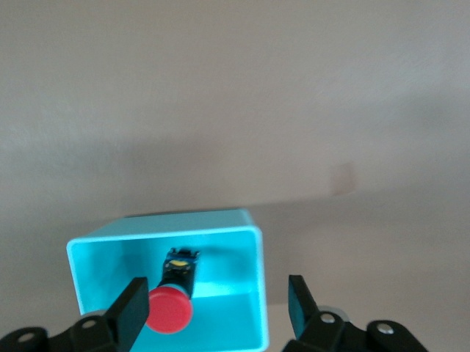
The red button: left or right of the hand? The red button? left.
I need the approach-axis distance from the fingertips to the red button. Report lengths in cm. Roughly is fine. 5 cm in the pointing direction.
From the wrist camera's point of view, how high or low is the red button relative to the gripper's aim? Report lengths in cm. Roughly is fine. Should be 5 cm down.
